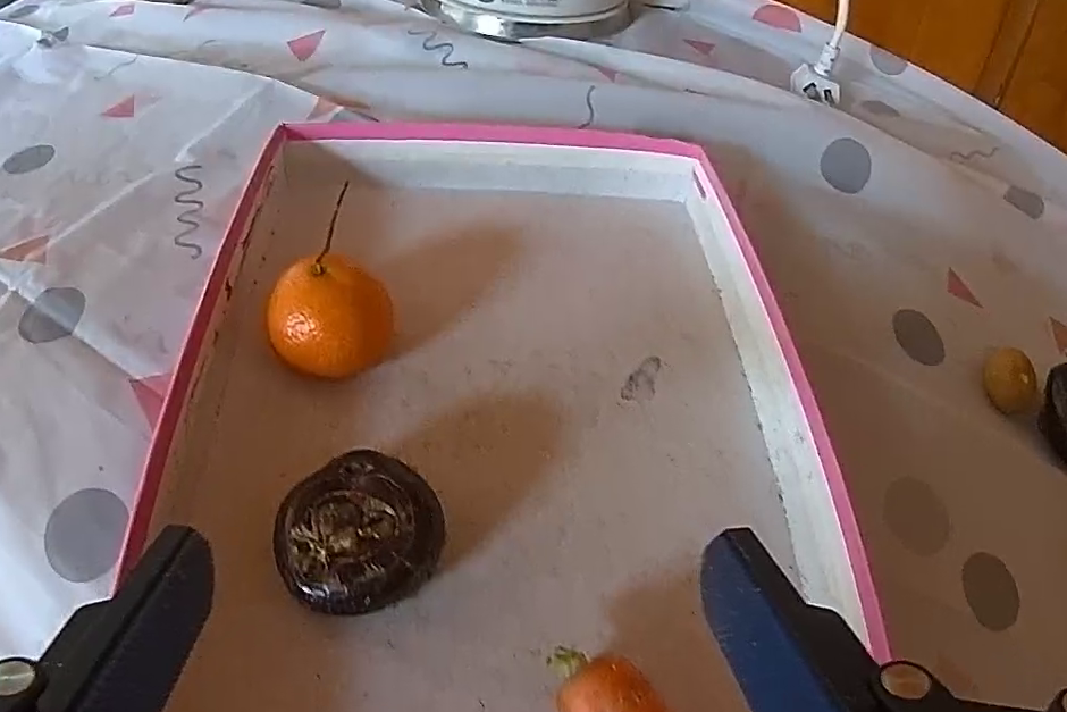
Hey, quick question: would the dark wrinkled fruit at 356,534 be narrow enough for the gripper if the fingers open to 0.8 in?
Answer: nope
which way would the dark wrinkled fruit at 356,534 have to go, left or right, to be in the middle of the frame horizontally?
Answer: right
